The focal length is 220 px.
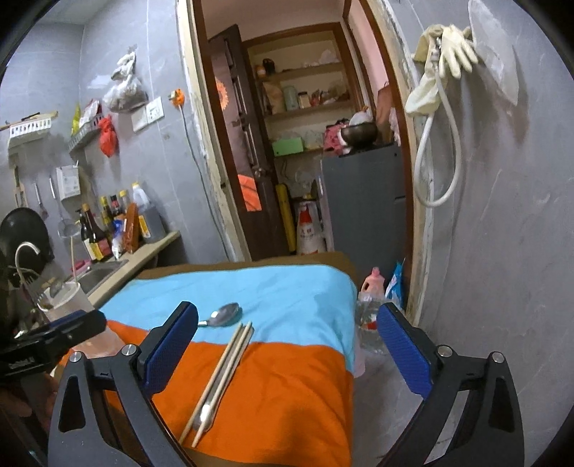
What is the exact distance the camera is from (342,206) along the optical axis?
3.475ft

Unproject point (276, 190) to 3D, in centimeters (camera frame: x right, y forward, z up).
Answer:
(-6.4, 168.1, 38.1)

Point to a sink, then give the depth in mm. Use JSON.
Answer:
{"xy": [100, 272], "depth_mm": 670}

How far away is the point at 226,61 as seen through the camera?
1.173 metres

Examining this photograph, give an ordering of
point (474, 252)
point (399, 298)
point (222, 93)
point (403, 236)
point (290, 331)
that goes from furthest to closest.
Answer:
point (222, 93) > point (403, 236) > point (399, 298) > point (474, 252) > point (290, 331)

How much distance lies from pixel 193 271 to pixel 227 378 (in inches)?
10.35

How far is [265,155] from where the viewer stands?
1481mm

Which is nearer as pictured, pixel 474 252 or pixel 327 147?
pixel 474 252

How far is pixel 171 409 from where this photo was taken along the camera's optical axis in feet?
0.552

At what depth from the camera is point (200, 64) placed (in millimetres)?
587

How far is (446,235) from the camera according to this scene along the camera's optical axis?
0.658 meters

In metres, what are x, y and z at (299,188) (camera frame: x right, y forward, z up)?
(0.123, 1.904, 0.452)

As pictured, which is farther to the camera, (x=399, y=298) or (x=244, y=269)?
(x=399, y=298)

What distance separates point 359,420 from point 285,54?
2621mm

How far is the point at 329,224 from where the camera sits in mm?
1158

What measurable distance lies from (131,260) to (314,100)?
1826 millimetres

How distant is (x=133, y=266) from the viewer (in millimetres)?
594

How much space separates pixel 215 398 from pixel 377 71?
1.688m
